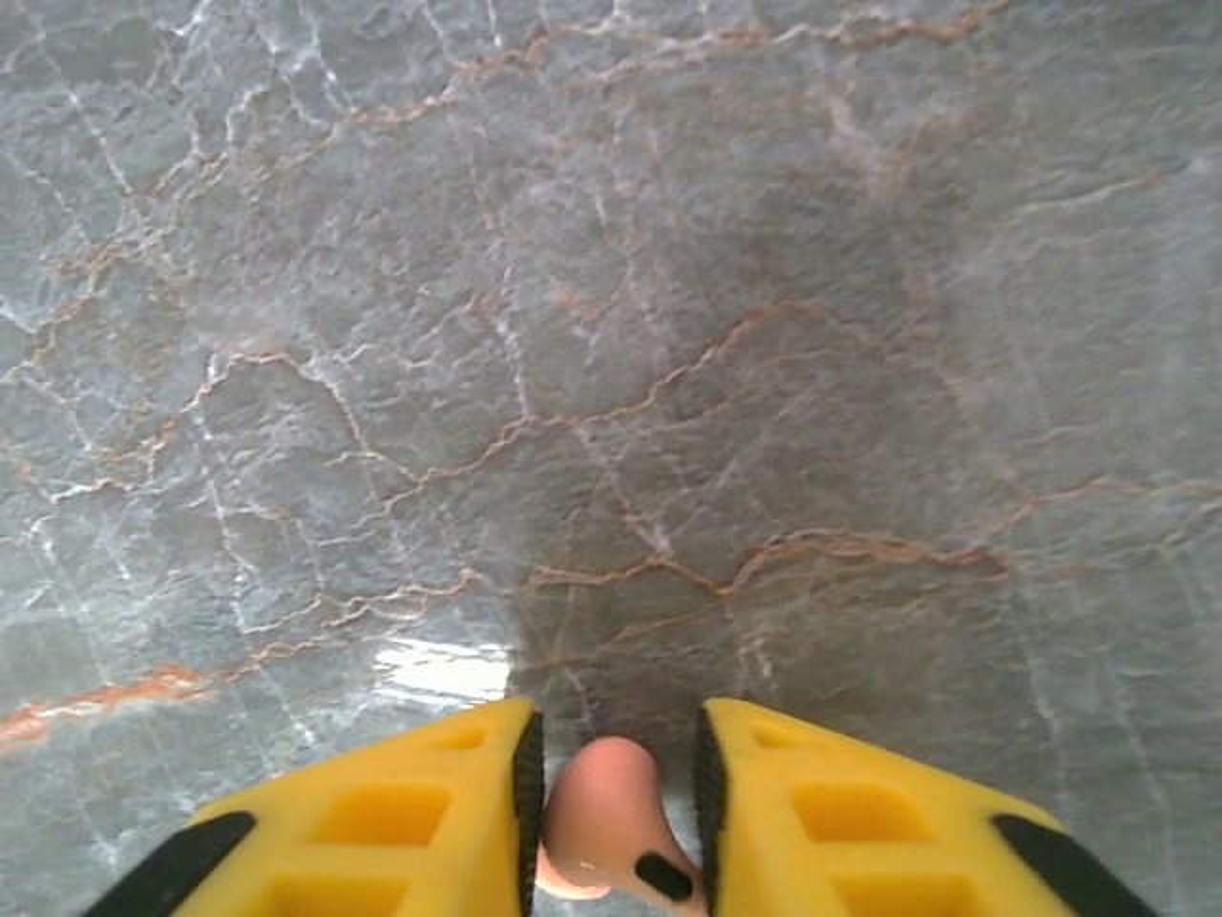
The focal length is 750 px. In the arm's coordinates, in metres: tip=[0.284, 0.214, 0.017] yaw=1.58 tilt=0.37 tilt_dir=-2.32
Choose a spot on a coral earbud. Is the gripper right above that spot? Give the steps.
Coral earbud: at (606, 824)
Going straight down, the gripper lands at: (621, 733)
Error right in the picture ≈ 0.001 m
Error up in the picture ≈ -0.005 m
Picture right, in the arm's axes = (cos(yaw), sin(yaw)) = (cos(1.58), sin(1.58)) = (-0.009, 1.000)
Picture up, in the arm's axes = (-sin(yaw), cos(yaw)) = (-1.000, -0.009)
Move = error right * picture right + error up * picture up = 0.001 * (-0.009, 1.000) + (-0.005) * (-1.000, -0.009) = (0.005, 0.001) m
Target = tip + move = (0.284, 0.214) + (0.005, 0.001) = (0.289, 0.215) m
Length of the move = sqrt(0.005^2 + 0.001^2) = 0.005 m
Lined up (within 0.02 m)? 0.005 < 0.02, so yes
